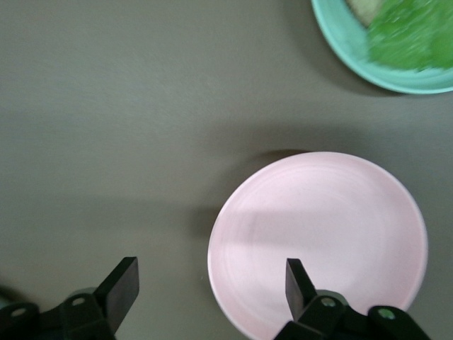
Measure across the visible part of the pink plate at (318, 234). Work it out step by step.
True size ≈ 20.2 cm
Edge pixels: (207, 263), (422, 217)
Size in the image = √((422 − 207)² + (263 − 217)²) = 220 px
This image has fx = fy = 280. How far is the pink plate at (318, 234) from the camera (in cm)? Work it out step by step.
Depth = focal length × true size / size in the image = 280 × 20.2 / 220 = 25.7 cm
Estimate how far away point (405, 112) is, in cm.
25.4
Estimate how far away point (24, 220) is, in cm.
27.6
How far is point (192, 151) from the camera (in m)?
0.262
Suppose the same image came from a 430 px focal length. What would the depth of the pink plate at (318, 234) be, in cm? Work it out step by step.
Depth = focal length × true size / size in the image = 430 × 20.2 / 220 = 39.5 cm
